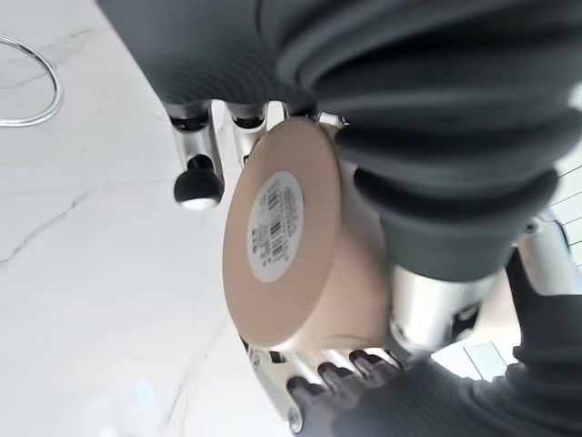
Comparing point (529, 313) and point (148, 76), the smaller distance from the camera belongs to point (148, 76).
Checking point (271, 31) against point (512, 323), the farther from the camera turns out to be point (512, 323).
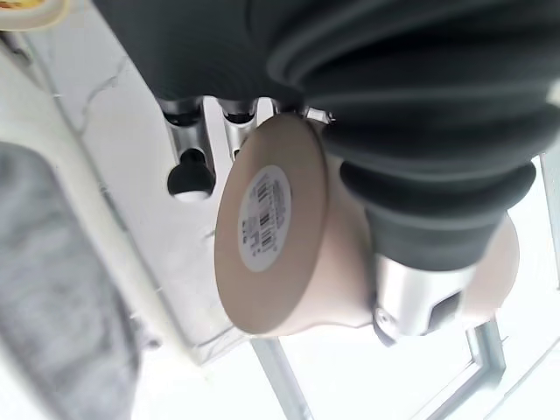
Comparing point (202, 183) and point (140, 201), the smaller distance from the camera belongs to point (202, 183).
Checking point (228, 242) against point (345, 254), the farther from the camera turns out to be point (228, 242).
